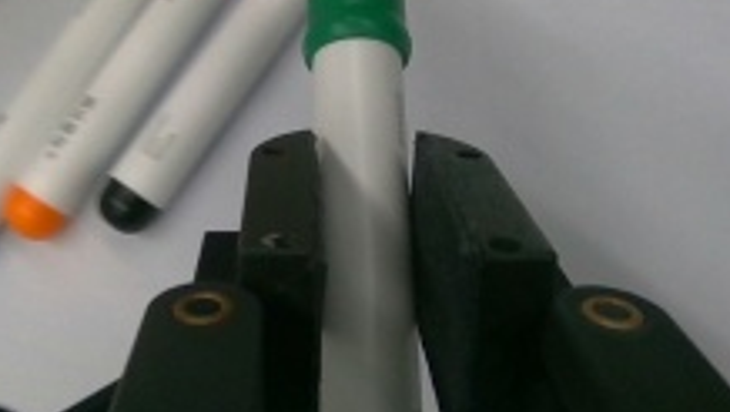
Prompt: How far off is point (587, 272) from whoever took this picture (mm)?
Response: about 172 mm

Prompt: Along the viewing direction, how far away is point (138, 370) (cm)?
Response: about 6.1 cm

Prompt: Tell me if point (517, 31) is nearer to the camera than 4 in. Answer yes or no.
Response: no

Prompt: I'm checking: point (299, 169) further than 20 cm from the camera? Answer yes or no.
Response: no

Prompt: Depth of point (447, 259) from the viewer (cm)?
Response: about 8.1 cm

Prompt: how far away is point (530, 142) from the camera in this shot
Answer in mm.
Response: about 179 mm

